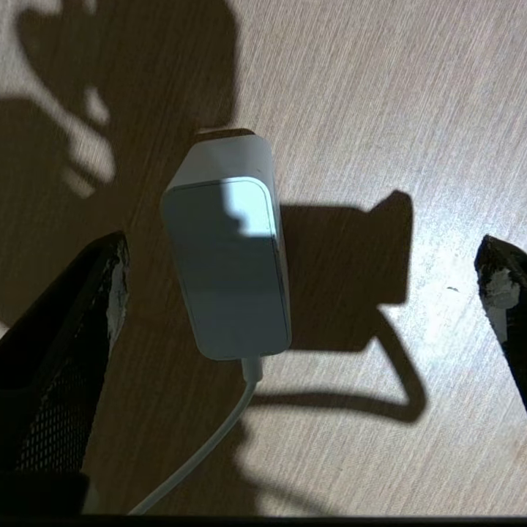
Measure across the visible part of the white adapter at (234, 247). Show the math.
Real span ≈ 2.8 cm
Edges: (174, 256), (282, 241)
Span in the image = √((282 − 174)² + (256 − 241)²) = 109 px
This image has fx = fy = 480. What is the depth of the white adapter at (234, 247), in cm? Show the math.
Depth = focal length × real span / span in the image = 480 × 2.8 / 109 = 12.3 cm
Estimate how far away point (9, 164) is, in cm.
17.5
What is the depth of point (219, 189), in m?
0.112
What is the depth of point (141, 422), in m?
0.191
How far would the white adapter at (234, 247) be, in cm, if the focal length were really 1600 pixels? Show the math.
Depth = focal length × real span / span in the image = 1600 × 2.8 / 109 = 41.1 cm
